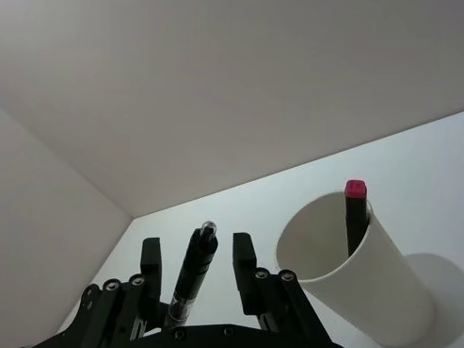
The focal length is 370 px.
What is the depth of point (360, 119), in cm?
48.8
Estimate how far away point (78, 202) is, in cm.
92.2
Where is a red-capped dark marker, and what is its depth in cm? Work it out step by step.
Position in the image: (353, 216)
Opposite edges: (354, 179), (359, 245)
Size in the image = √((359 − 354)² + (245 − 179)²) = 66 px
True size ≈ 4.8 cm
Depth = focal length × true size ÷ size in the image = 370 × 4.8 ÷ 66 = 26.9 cm
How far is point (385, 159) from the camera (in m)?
0.463
